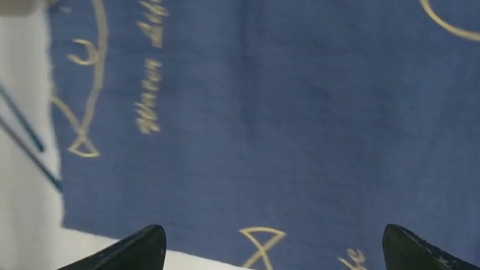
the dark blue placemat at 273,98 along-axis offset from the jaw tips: 22.4 cm
